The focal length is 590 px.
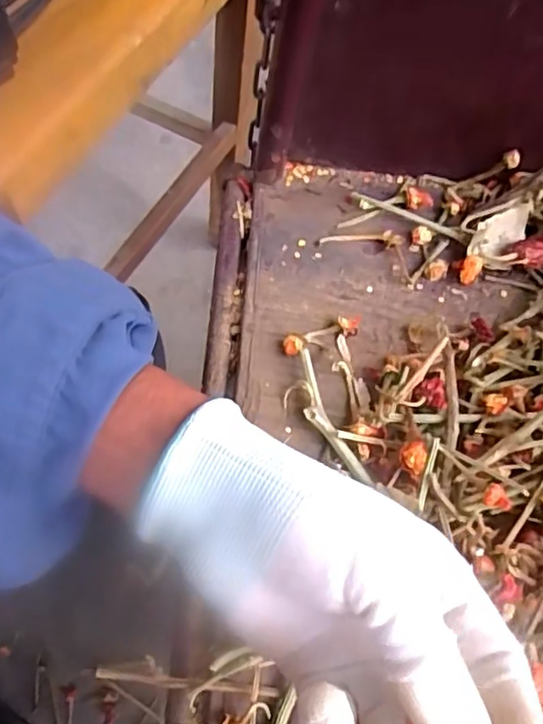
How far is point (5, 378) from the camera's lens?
23.4 cm

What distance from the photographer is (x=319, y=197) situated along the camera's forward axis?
1.320 feet

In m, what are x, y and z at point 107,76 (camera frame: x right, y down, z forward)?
(-0.116, -0.197, 0.429)

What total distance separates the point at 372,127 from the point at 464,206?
76 mm

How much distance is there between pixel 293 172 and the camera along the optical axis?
1.336 ft

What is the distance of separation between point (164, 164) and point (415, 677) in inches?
35.78

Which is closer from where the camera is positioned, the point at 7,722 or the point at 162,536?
the point at 162,536

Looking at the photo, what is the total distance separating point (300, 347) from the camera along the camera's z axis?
0.342 m

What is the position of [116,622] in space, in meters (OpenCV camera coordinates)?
(-0.178, 0.299, 0.639)

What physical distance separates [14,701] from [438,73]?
0.698 metres

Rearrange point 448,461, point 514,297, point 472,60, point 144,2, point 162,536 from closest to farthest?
1. point 162,536
2. point 448,461
3. point 472,60
4. point 514,297
5. point 144,2

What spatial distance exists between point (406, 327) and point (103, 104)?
10.37 inches

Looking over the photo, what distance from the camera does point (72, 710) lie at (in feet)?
1.986

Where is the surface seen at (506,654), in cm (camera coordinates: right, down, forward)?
(7.7, 9.7, 19.4)

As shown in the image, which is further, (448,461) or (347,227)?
(347,227)

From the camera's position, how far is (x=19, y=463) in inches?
9.40

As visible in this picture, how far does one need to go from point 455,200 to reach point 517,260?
0.190ft

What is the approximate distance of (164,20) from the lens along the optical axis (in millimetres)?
446

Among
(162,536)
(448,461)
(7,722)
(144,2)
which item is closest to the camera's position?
(162,536)

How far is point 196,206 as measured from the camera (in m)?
0.877

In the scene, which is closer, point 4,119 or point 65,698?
point 4,119

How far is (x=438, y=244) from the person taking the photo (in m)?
0.393

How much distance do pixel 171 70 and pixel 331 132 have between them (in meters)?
0.691
